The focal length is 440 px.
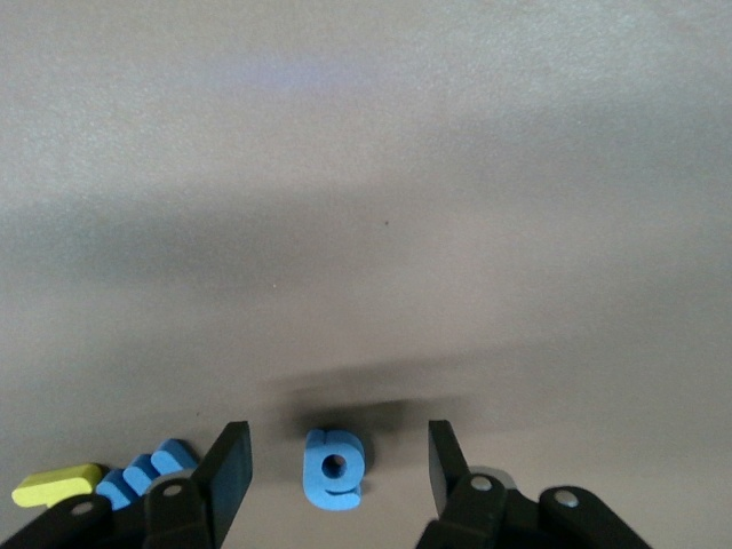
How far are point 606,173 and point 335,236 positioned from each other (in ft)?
0.311

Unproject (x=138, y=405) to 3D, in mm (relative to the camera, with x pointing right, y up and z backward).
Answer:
(-89, -50, -171)

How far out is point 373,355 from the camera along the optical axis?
0.167 meters

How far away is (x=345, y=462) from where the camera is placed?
0.171 m

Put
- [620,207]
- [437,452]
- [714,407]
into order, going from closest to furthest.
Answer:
[437,452] < [620,207] < [714,407]

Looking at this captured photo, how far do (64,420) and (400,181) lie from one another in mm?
159

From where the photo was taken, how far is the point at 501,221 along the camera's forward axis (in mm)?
153

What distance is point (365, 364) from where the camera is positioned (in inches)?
6.60

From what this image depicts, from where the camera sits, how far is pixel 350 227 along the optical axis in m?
0.153

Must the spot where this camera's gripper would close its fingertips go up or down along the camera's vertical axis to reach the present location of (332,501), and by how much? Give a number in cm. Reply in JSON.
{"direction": "down", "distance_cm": 3.0}

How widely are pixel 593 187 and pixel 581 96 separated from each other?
3.0 cm

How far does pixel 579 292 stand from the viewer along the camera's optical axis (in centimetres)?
16.1

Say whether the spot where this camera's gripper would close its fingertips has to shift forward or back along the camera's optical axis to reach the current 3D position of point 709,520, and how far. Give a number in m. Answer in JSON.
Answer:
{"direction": "forward", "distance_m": 0.027}

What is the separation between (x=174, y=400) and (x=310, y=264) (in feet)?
0.253

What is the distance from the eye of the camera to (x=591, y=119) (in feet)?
0.474

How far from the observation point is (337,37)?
13.7 centimetres

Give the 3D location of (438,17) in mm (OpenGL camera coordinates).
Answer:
(22, 80, -136)

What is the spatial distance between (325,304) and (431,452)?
0.203ft

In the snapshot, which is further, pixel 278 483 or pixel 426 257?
pixel 278 483

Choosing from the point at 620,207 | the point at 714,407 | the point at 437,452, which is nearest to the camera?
the point at 437,452

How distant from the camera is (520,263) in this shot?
0.158 meters

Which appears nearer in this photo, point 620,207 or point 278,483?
point 620,207

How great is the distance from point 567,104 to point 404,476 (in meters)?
0.153

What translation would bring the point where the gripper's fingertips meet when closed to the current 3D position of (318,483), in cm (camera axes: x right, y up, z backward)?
(-0.9, -2.1, -0.9)

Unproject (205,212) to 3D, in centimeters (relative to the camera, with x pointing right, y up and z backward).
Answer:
(-5.6, 2.2, -15.1)

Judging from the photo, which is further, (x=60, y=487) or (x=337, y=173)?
(x=60, y=487)

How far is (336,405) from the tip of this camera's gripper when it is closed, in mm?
13
